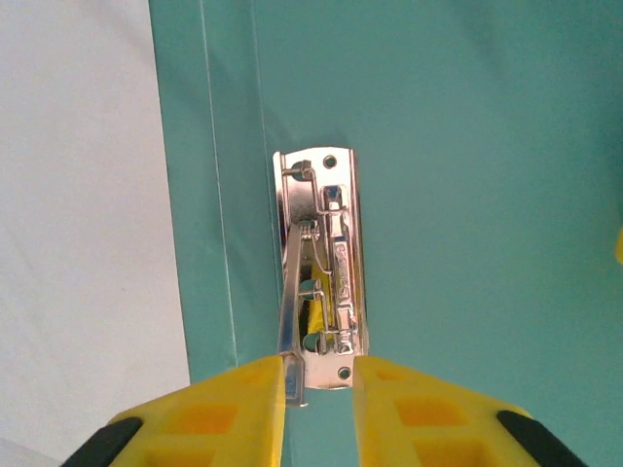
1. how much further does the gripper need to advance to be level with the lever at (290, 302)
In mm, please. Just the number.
54
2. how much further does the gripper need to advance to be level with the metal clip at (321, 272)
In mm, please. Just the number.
62
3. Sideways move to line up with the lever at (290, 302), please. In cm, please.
left by 1.0
